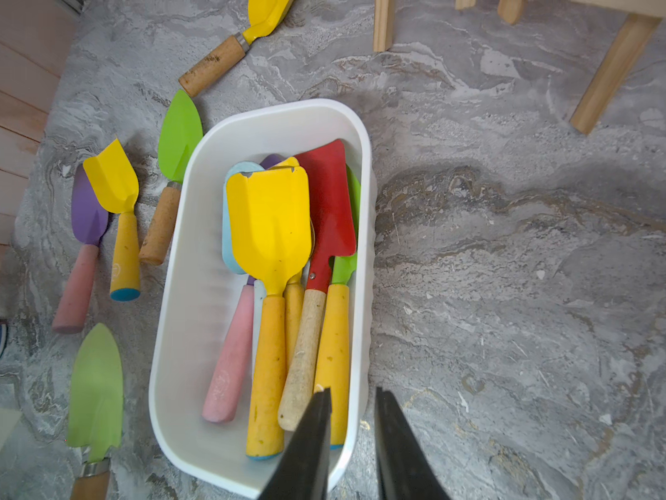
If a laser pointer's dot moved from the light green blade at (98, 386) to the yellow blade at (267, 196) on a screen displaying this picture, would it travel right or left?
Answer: right
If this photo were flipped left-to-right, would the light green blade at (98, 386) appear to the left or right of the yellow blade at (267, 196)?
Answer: right
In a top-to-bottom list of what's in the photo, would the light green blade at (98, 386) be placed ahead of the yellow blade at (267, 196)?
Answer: no
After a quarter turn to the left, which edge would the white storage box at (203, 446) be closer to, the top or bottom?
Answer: bottom
